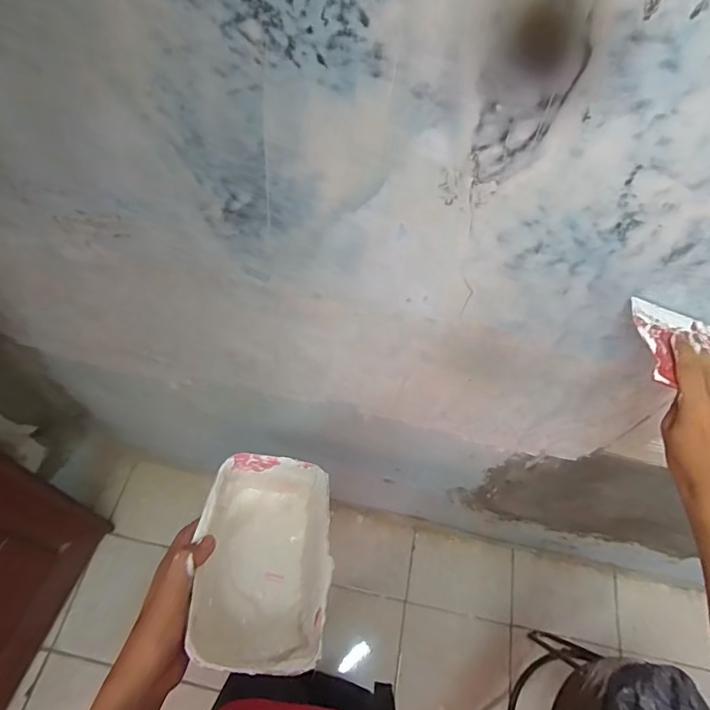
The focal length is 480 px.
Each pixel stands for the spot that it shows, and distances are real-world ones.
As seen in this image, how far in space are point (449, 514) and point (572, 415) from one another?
2.060ft

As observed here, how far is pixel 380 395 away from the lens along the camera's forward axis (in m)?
0.85

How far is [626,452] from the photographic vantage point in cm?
82.6

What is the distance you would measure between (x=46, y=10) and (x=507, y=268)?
1.615 feet

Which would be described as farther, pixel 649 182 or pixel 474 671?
pixel 474 671

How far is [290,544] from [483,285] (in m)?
0.36

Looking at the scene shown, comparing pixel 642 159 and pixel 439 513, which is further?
pixel 439 513

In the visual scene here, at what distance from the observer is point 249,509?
0.52 meters

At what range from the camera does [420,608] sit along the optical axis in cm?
136.0

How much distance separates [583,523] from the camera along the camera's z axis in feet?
3.88

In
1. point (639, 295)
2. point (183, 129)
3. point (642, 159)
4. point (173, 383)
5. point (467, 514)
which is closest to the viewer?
point (642, 159)

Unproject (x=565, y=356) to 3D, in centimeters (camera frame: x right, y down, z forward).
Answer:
(28.6, 0.3, 65.4)

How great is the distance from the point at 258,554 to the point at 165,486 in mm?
1115

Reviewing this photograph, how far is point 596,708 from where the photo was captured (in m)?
0.89

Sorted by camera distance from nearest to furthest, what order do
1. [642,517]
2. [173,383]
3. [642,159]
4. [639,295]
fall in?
[642,159]
[639,295]
[173,383]
[642,517]

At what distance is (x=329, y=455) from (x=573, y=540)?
71.9 cm

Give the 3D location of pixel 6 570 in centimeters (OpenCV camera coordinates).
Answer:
(-74.7, 46.3, 103.3)

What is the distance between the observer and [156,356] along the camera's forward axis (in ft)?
3.06

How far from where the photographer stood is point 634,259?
0.49 metres

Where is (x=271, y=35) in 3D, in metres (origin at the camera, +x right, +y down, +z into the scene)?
(-0.067, -0.256, 0.386)

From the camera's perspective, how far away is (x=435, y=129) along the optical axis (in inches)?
16.69

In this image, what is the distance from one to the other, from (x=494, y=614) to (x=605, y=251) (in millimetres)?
1215
